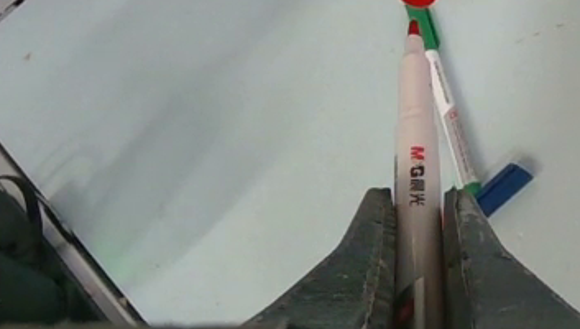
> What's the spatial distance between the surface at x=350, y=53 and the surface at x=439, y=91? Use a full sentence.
The distance separating the surface at x=350, y=53 and the surface at x=439, y=91 is roughly 7.3 cm.
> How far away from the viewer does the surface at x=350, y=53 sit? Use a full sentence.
Along the camera's viewing axis, the surface at x=350, y=53 is 45.5 cm out.
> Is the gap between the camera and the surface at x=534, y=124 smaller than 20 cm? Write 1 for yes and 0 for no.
0
